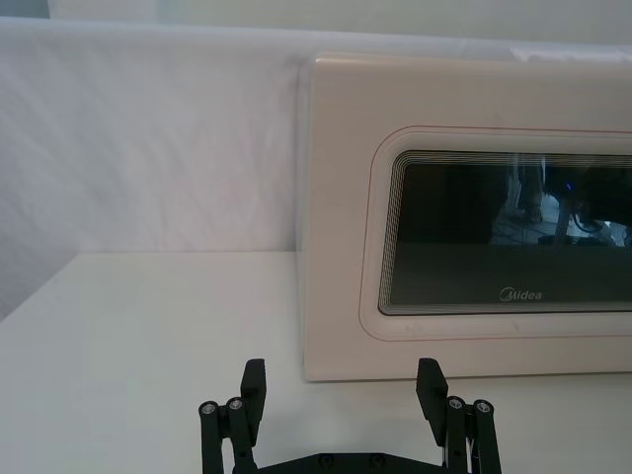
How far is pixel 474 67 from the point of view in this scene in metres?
0.226

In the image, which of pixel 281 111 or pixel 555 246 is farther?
pixel 281 111

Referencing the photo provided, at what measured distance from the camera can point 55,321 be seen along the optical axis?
0.397m

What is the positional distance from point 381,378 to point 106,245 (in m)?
0.429

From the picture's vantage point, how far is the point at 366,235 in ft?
0.871

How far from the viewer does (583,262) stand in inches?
11.48

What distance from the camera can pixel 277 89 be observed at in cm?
48.6

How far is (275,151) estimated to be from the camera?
0.519 m

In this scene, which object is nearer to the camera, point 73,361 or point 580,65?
point 580,65

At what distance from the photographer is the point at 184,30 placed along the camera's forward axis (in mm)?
452

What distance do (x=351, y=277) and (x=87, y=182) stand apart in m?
0.413

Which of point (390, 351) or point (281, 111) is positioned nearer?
point (390, 351)

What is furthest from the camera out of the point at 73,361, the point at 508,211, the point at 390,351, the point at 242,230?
the point at 242,230

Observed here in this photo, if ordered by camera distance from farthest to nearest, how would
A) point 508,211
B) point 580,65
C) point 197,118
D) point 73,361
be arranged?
1. point 197,118
2. point 73,361
3. point 508,211
4. point 580,65

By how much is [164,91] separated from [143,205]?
0.155 m

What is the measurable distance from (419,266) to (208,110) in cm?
34.5

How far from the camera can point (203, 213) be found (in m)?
0.546

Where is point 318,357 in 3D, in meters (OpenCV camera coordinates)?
(-0.001, 0.095, 0.308)

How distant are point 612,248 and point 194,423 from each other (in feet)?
1.118

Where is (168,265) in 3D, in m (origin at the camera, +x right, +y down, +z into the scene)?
(-0.200, 0.037, 0.519)

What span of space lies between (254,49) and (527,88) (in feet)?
1.105

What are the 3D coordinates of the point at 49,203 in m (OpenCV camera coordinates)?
(-0.358, -0.044, 0.515)

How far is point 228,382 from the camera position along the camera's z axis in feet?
1.102
